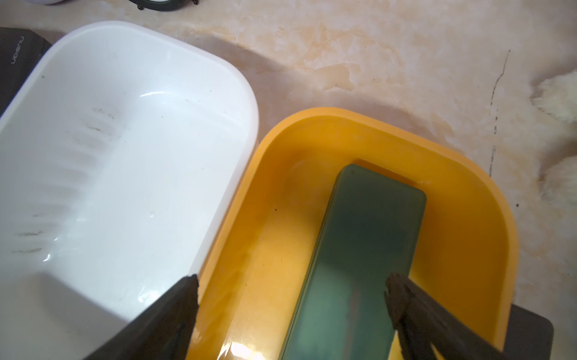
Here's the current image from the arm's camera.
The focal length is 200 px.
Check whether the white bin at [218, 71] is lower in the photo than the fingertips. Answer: No.
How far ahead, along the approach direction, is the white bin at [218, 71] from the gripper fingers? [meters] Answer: 0.103
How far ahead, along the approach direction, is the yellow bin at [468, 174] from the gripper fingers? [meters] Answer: 0.054
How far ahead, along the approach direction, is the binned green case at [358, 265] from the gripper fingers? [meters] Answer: 0.046
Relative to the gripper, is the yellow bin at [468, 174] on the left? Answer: No.
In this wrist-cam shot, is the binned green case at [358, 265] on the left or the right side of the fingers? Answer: right
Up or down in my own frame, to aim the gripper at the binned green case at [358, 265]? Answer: down
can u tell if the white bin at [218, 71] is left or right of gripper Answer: left
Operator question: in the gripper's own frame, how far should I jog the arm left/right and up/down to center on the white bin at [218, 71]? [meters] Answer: left: 0.054; up: 0.086
